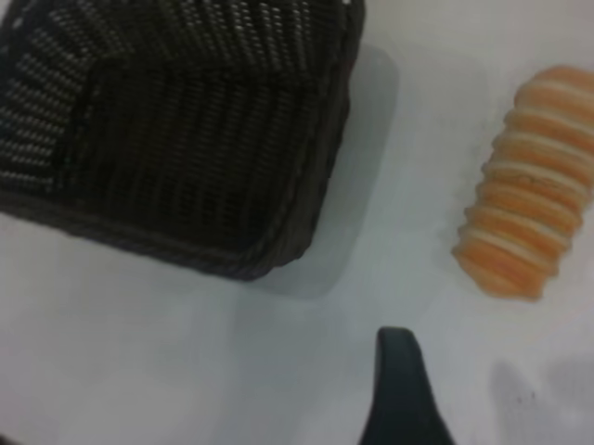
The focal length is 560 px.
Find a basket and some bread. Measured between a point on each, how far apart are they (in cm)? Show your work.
Basket: at (172, 127), depth ~ 47.8 cm
Bread: at (535, 190), depth ~ 33.0 cm
Gap across the image ~ 25.0 cm
Depth gap = 47.8 - 33.0 = 14.8 cm
Distance = sqrt(gap across the image**2 + depth gap**2) = sqrt(25.0**2 + 14.8**2) = 29.1 cm
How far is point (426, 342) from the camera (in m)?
0.37
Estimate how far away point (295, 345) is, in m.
0.40
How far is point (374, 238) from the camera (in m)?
0.40
